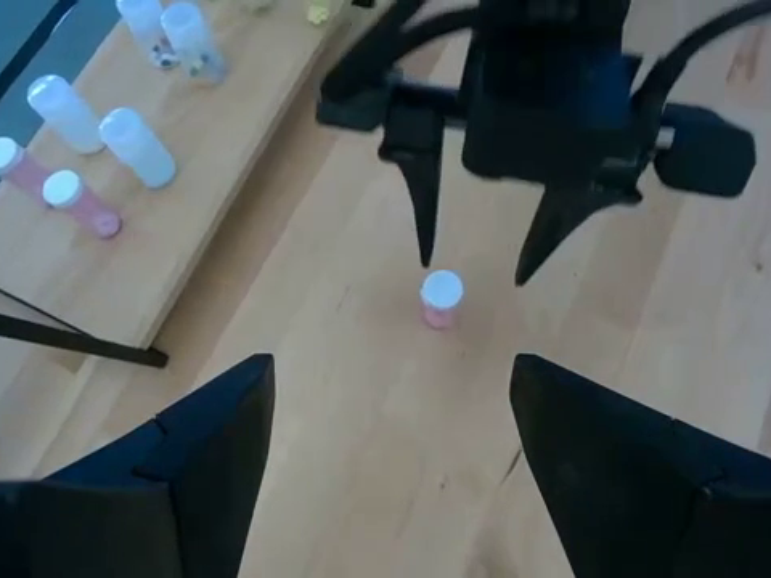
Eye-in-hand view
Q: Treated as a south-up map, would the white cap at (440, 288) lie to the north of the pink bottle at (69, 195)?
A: yes
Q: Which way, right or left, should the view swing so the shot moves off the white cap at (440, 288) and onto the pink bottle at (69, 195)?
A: left
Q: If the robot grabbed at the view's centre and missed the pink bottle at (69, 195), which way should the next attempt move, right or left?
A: left
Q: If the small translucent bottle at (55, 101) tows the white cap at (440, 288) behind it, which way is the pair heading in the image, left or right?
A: left
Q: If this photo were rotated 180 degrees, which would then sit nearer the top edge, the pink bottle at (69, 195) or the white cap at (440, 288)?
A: the white cap
